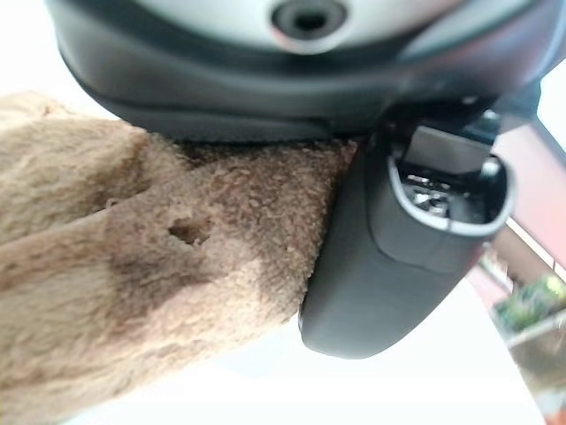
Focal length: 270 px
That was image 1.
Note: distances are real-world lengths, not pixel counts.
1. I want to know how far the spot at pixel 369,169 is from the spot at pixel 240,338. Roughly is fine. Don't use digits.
six centimetres
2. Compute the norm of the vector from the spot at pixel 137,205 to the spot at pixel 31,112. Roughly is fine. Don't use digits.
six centimetres
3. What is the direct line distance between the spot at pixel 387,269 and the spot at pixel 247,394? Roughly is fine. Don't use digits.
ten centimetres
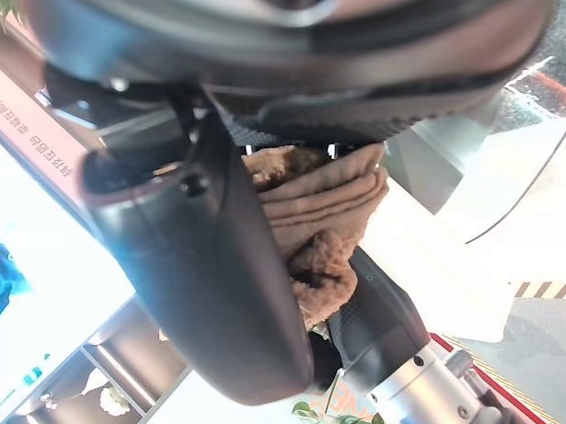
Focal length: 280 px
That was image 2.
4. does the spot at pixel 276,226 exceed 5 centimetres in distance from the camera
yes
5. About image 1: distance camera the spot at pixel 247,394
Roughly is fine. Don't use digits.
twelve centimetres
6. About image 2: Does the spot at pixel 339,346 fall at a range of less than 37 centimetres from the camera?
yes
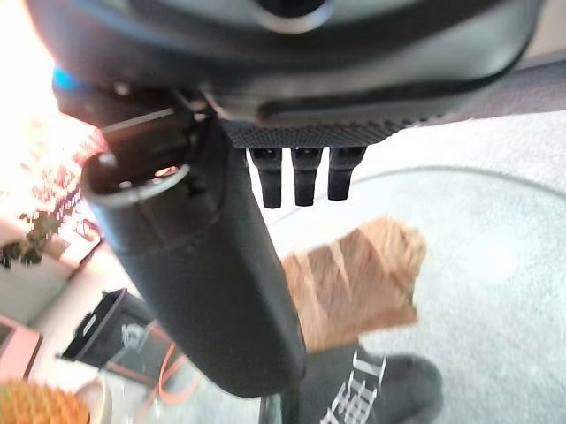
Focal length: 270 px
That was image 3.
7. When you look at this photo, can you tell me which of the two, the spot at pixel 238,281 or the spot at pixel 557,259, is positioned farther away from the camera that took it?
the spot at pixel 557,259
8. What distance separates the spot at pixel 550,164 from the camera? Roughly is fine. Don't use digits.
fifty-six centimetres
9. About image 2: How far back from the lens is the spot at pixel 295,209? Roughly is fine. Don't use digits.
twelve centimetres
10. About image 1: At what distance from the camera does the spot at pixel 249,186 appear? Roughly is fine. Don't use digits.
seven centimetres
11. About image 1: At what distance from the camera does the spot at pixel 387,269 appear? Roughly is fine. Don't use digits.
six centimetres
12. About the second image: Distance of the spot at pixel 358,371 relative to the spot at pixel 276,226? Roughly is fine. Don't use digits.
fourteen centimetres
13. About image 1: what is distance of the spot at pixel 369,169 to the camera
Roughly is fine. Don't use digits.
six centimetres
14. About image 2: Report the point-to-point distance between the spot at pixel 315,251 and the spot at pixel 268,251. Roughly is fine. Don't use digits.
five centimetres
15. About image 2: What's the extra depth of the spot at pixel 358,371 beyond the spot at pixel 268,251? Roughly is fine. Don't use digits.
twelve centimetres
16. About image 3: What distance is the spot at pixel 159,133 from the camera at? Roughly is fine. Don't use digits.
six centimetres
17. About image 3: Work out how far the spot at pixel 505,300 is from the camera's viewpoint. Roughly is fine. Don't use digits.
forty-seven centimetres
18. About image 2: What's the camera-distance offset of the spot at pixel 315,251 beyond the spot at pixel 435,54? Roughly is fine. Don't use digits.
seven centimetres
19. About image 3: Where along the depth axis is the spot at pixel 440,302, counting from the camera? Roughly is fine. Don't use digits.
fifty-five centimetres
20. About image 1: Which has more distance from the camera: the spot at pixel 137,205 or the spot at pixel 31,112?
the spot at pixel 31,112
